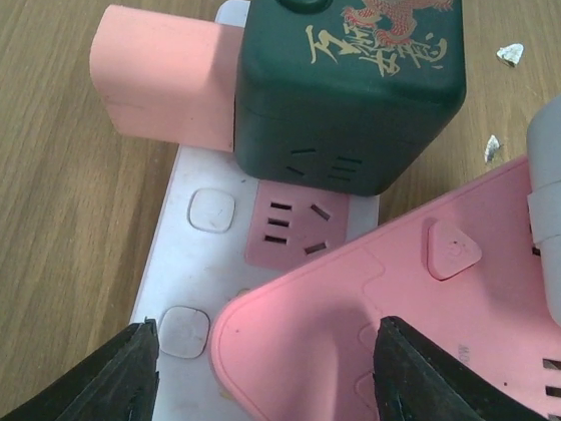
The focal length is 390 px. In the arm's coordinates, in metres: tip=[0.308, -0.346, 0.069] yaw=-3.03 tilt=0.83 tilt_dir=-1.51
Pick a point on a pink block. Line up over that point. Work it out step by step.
Pink block: at (162, 91)
Where the gripper would land: (264, 346)
Gap right in the image: about -0.029 m
Gap up in the image: about 0.069 m
Image right, in the arm's axes = (cos(yaw), sin(yaw)) = (cos(-3.03), sin(-3.03)) = (-0.994, -0.111)
Image up, in the arm's axes = (-sin(yaw), cos(yaw)) = (0.111, -0.994)
Move = gap right * image right + gap up * image up = -0.029 * (-0.994, -0.111) + 0.069 * (0.111, -0.994) = (0.036, -0.065) m
Goal = tip + move = (0.308, -0.346) + (0.036, -0.065) = (0.344, -0.411) m
Length of the move = sqrt(0.036^2 + (-0.065)^2) = 0.074 m
Lined up already (within 0.02 m)? 0.074 >= 0.02, so no
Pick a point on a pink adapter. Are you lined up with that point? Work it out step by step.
Pink adapter: at (363, 342)
Where the gripper would land: (264, 346)
Gap right in the image: about 0.025 m
Gap up in the image: about 0.001 m
Image right, in the arm's axes = (cos(yaw), sin(yaw)) = (cos(-3.03), sin(-3.03)) = (-0.994, -0.111)
Image up, in the arm's axes = (-sin(yaw), cos(yaw)) = (0.111, -0.994)
Move = gap right * image right + gap up * image up = 0.025 * (-0.994, -0.111) + 0.001 * (0.111, -0.994) = (-0.025, -0.004) m
Goal = tip + move = (0.308, -0.346) + (-0.025, -0.004) = (0.283, -0.350) m
Length of the move = sqrt((-0.025)^2 + (-0.004)^2) = 0.025 m
Lined up (within 0.02 m)? 0.025 >= 0.02, so no
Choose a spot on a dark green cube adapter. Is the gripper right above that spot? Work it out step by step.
Dark green cube adapter: at (353, 71)
Where the gripper would land: (264, 346)
Gap right in the image: about 0.021 m
Gap up in the image: about 0.059 m
Image right, in the arm's axes = (cos(yaw), sin(yaw)) = (cos(-3.03), sin(-3.03)) = (-0.994, -0.111)
Image up, in the arm's axes = (-sin(yaw), cos(yaw)) = (0.111, -0.994)
Move = gap right * image right + gap up * image up = 0.021 * (-0.994, -0.111) + 0.059 * (0.111, -0.994) = (-0.014, -0.061) m
Goal = tip + move = (0.308, -0.346) + (-0.014, -0.061) = (0.294, -0.407) m
Length of the move = sqrt((-0.014)^2 + (-0.061)^2) = 0.063 m
Lined up (within 0.02 m)? 0.063 >= 0.02, so no
